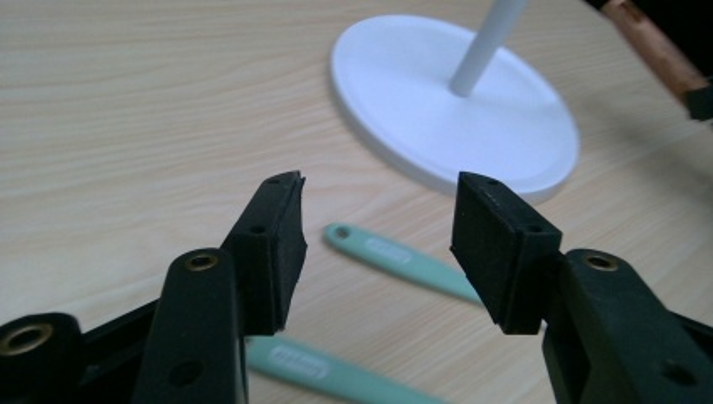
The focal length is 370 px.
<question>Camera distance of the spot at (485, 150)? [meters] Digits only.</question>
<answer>0.258</answer>
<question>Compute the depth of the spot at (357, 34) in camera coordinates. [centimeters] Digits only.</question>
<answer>30.0</answer>
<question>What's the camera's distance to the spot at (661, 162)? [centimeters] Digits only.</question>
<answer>33.3</answer>
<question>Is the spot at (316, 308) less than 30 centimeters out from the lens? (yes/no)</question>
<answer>yes</answer>
